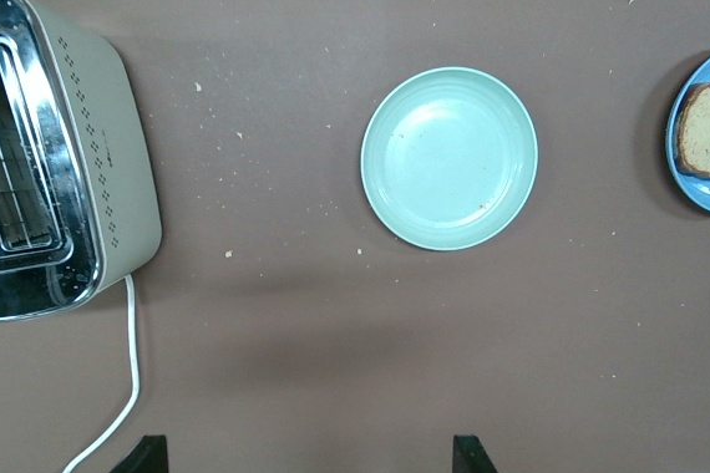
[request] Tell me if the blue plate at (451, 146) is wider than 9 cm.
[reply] yep
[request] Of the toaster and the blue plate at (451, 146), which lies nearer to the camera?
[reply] toaster
